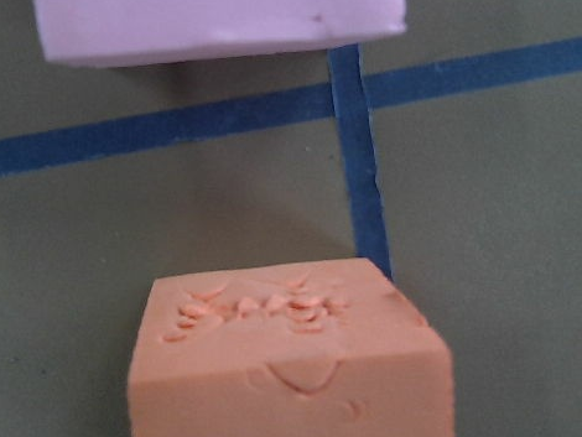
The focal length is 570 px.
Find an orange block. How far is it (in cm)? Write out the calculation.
Position in the image: (305, 354)
Edges: (134, 353), (448, 353)
Apparent size = 448 − 134 = 314 px
Physical size ≈ 5.9 cm
Distance = focal length × physical size / apparent size = 570 × 5.9 / 314 = 10.7 cm
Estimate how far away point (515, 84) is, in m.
0.16
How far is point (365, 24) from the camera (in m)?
0.10
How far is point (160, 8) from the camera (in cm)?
9.5
